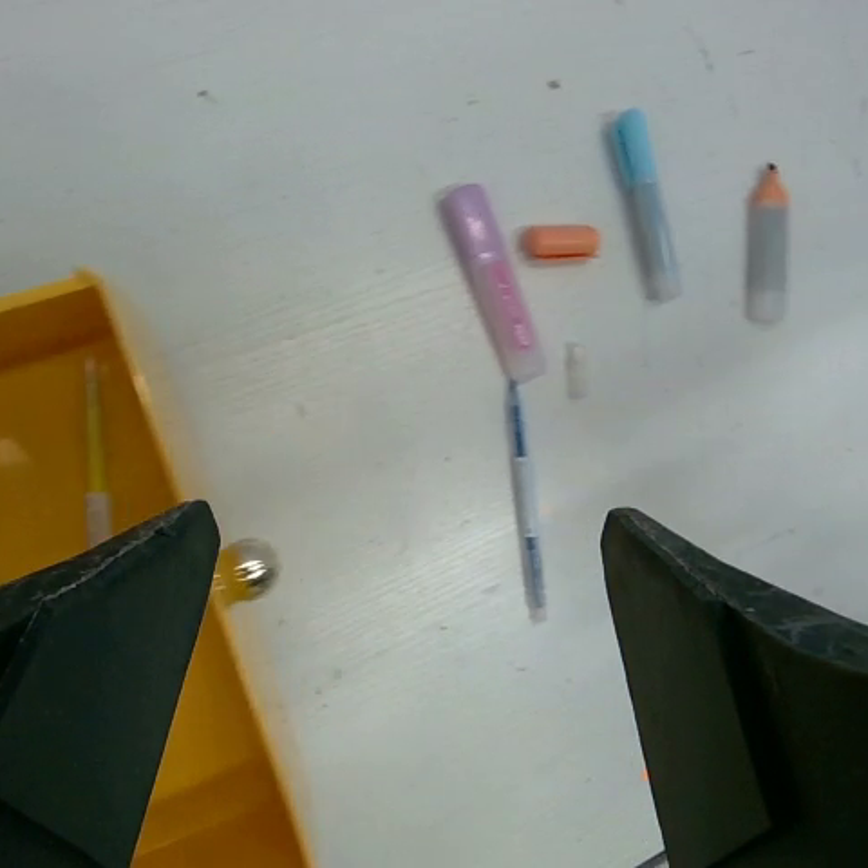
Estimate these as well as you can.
From this vantage point, how far off is the pink marker seen at (467, 208)? Reply in plain English.
Depth: 0.404 m.

I'm about to grab the pink marker seen at (467, 208). How wide is it? Reply in plain English.
Around 0.026 m, I'd say.

The light blue marker seen at (632, 131) from the orange cap seen at (547, 243), distance? Reply in plain English.
Best guess: 0.090 m.

How much length does the pink marker seen at (467, 208) have? Reply in plain English.
0.116 m, roughly.

From this vantage point, how far off is the orange cap seen at (547, 243)? Reply in plain English.
Estimated at 0.414 m.

